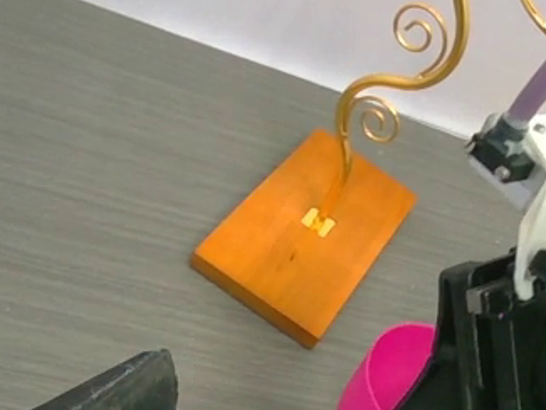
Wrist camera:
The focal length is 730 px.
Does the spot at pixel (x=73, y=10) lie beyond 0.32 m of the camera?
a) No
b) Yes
b)
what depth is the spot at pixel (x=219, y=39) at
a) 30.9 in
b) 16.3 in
a)
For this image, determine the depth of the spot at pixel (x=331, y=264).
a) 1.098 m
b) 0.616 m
b)
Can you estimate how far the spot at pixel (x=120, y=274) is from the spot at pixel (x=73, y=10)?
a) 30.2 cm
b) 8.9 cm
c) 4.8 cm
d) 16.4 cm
a)
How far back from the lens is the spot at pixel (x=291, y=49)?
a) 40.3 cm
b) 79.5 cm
b)
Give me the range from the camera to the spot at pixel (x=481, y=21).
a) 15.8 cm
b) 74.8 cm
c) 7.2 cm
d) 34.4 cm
b)
